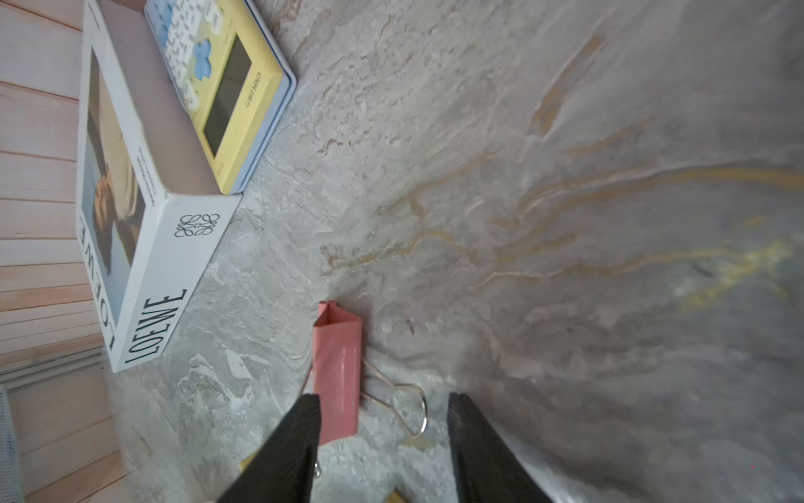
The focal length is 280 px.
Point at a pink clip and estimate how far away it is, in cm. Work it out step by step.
Position in the image: (336, 369)
Endpoints: (311, 372), (361, 374)
Apparent size = √((361 - 311)² + (374 - 372)²) = 50 px
Actual size ≈ 2.2 cm
Distance = focal length · actual size / apparent size = 280 · 2.2 / 50 = 12.3 cm
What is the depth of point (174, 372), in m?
0.30
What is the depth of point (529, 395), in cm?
8.7
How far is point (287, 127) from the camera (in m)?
0.14
